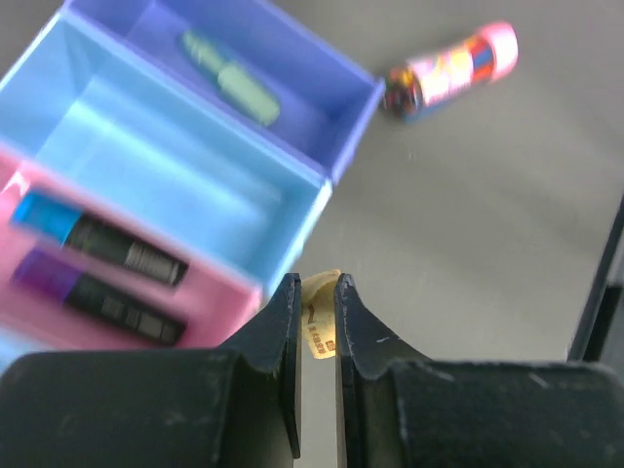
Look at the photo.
How do the spot at (x=584, y=118) and the spot at (x=311, y=430) compare, which is closer to the camera?
(A) the spot at (x=584, y=118)
(B) the spot at (x=311, y=430)

B

How do the spot at (x=350, y=359) and the spot at (x=437, y=175) compare, which is closer to the camera?
(A) the spot at (x=350, y=359)
(B) the spot at (x=437, y=175)

A

How do the spot at (x=260, y=409) and the spot at (x=229, y=195) compare, which is closer to the camera?
(A) the spot at (x=260, y=409)
(B) the spot at (x=229, y=195)

A

